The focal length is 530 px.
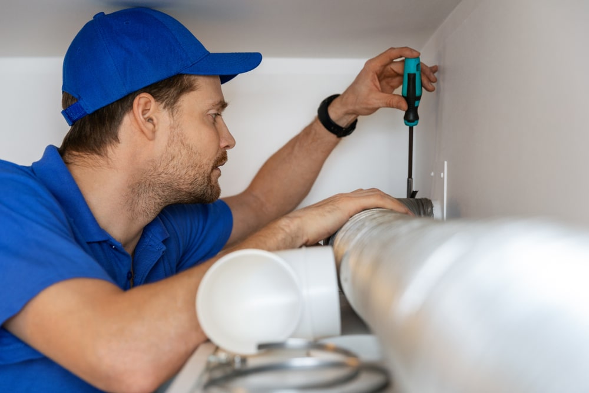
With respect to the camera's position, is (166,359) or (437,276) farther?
(166,359)

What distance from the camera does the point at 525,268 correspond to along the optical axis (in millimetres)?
349

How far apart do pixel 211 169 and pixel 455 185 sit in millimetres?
537

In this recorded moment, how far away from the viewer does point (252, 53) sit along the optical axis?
3.88ft

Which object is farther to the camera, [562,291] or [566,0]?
[566,0]

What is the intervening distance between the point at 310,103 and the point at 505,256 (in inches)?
46.6

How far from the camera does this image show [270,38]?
132 cm

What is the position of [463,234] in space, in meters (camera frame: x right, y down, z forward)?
(0.14, 0.03, 0.44)

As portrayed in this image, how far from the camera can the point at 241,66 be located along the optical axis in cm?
115

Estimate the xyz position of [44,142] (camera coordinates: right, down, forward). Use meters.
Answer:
(-0.71, -0.15, 1.49)

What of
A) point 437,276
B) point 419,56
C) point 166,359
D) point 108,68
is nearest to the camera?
point 437,276

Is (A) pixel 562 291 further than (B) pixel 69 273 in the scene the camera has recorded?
No

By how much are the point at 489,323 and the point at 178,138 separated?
0.87 metres

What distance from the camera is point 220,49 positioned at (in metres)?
1.40

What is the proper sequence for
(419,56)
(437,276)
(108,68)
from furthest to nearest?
(419,56) → (108,68) → (437,276)

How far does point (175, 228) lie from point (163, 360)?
0.65 metres

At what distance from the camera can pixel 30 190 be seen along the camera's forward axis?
85cm

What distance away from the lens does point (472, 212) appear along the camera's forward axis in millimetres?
1050

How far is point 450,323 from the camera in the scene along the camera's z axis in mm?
375

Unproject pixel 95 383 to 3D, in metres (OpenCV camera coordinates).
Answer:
(-0.27, 0.25, 0.71)

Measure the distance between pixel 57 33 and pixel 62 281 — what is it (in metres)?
0.81

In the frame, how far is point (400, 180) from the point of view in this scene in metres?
1.52

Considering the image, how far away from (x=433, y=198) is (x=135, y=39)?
2.55 feet
